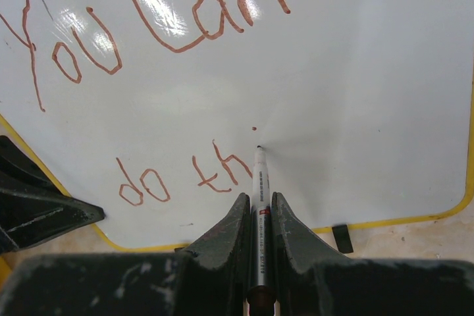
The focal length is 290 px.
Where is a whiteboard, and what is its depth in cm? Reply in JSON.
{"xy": [146, 87], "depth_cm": 19.9}
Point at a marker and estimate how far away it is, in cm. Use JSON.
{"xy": [260, 297], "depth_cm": 8.5}
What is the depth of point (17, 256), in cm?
38.7
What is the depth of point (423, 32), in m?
0.157
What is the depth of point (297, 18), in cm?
16.2
